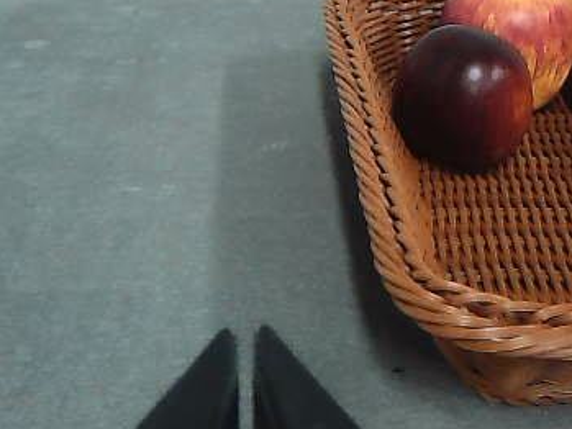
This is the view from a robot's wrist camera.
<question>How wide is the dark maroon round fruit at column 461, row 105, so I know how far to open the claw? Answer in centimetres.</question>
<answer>about 6cm</answer>
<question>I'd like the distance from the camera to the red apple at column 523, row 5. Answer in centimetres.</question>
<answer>about 36cm</answer>
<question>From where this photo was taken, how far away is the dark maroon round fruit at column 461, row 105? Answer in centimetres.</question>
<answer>about 33cm</answer>
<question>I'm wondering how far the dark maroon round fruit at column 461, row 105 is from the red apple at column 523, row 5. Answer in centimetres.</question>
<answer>about 7cm</answer>
